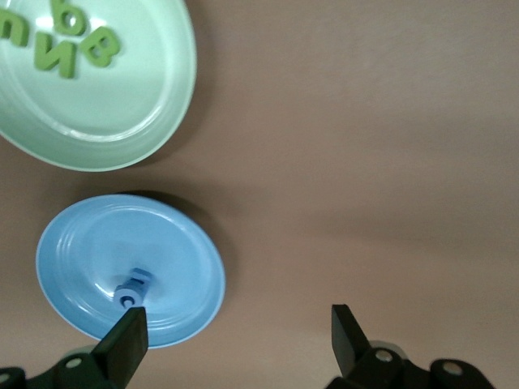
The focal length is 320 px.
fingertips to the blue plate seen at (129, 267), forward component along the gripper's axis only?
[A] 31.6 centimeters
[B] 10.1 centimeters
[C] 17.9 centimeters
C
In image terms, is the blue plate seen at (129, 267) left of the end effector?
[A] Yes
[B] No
A
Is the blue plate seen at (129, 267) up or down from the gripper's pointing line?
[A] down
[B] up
A
